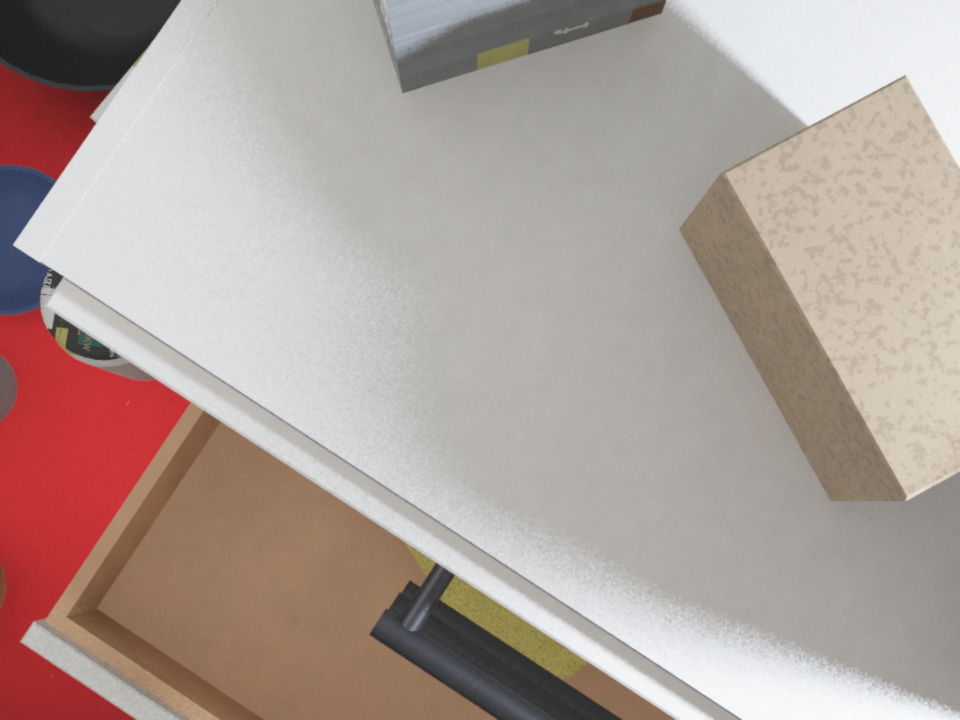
Where along the depth axis is the box at (849, 290), counting from the camera? Report lengths in centimetres. A rough figure will do. Number only. 38
Looking at this photo, what's the depth of the point at (474, 53)? Report lengths in centimetres. A rough figure will do. Number only. 45
Depth estimate for the point at (314, 152), please. Report lengths in centimetres. A rough figure will do. Number only. 47
Depth of the point at (382, 359) from the viewer? Report lengths in centimetres. A rough figure will do. Number only. 46
Measure how far the box at (849, 290) and the point at (618, 626) are from each other. Report lengths in centimetres. A rough figure will do. Number only. 14
